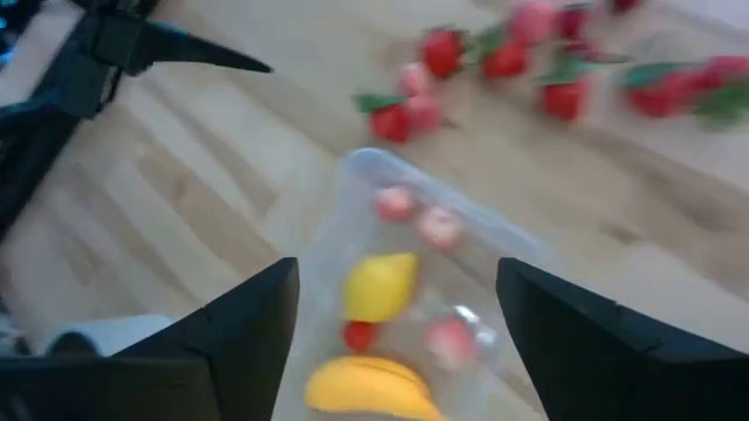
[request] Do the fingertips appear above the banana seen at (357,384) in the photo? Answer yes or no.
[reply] Yes.
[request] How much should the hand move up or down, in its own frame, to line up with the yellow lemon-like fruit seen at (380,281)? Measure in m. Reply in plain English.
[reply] For the arm to point straight at the yellow lemon-like fruit seen at (380,281), its up/down shift in the tool frame is 0.084 meters down.
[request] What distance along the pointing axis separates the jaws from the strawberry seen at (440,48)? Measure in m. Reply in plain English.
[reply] The approach depth from the fingertips to the strawberry seen at (440,48) is about 0.209 meters.
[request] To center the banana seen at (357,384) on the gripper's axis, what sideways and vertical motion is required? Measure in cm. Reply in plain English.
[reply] To center the banana seen at (357,384) on the tool axis, the gripper moves 2.1 centimeters left and 14.6 centimeters down.
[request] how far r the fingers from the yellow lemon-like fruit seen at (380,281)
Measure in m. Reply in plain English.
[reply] The yellow lemon-like fruit seen at (380,281) sits 0.157 meters from the gripper's fingertips.
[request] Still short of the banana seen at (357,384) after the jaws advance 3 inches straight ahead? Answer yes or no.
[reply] Yes.
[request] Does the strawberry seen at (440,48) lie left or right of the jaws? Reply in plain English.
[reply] With respect to the fingers, the strawberry seen at (440,48) is located on the right.
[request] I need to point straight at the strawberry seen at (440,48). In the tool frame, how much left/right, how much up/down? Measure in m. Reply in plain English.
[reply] To line the gripper up with the strawberry seen at (440,48) in its own frame, it should move 0.039 meters right and 0.068 meters up.
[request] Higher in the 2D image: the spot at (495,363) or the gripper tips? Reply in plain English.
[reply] The gripper tips are higher in the 2D image.
